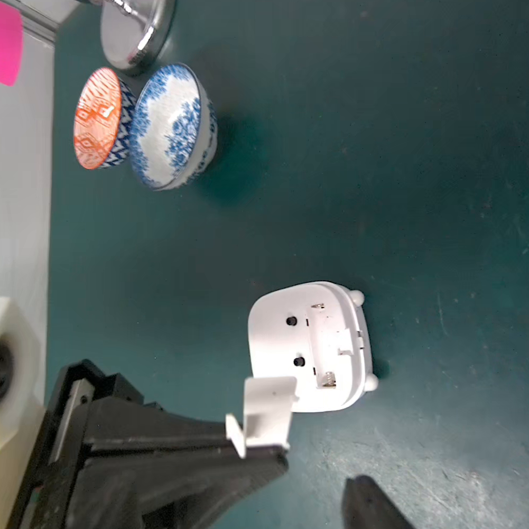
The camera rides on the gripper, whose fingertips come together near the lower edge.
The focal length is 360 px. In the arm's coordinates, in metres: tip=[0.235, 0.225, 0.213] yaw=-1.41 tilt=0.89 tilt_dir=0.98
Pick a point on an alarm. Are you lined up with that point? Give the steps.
Alarm: at (306, 341)
Going straight down, the gripper lands at: (434, 400)
Error right in the picture ≈ -0.076 m
Error up in the picture ≈ 0.037 m
Picture right, in the arm's axes = (cos(yaw), sin(yaw)) = (cos(-1.41), sin(-1.41)) = (0.160, -0.987)
Picture up, in the arm's axes = (-sin(yaw), cos(yaw)) = (0.987, 0.160)
Move = error right × picture right + error up × picture up = -0.076 × (0.160, -0.987) + 0.037 × (0.987, 0.160) = (0.024, 0.081) m
Target = tip + move = (0.235, 0.225) + (0.024, 0.081) = (0.259, 0.306) m
Distance to move = √(0.024² + 0.081²) = 0.084 m
Lined up (within 0.02 m)? 0.084 ≥ 0.02, so no
